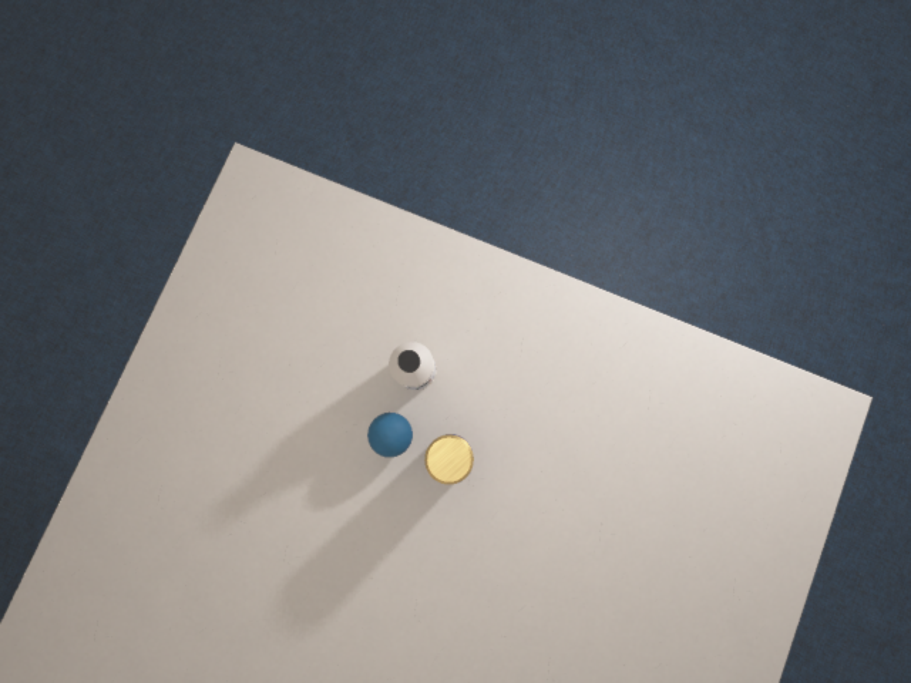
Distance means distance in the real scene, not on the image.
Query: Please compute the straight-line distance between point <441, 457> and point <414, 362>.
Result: about 5 inches
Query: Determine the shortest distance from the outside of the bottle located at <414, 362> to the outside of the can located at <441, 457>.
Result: about 3 inches
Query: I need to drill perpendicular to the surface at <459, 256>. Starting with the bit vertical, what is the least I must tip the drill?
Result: about 0°
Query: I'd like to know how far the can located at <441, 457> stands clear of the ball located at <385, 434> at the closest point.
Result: about 1 inch
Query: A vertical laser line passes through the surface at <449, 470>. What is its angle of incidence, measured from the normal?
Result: about 0°
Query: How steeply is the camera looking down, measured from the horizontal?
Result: about 82°
